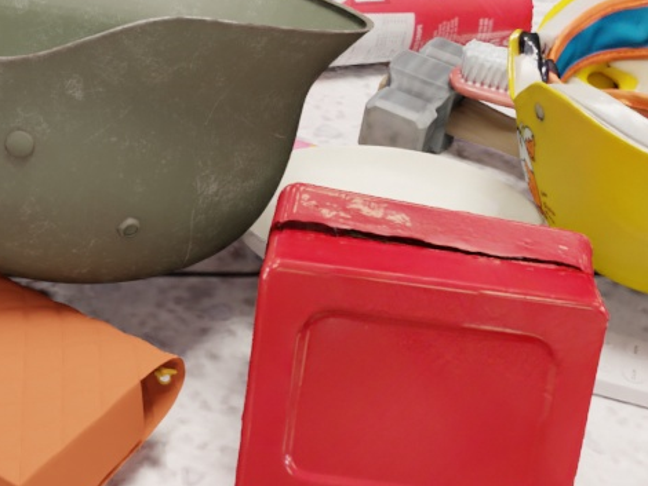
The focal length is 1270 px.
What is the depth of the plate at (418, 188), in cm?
72.6
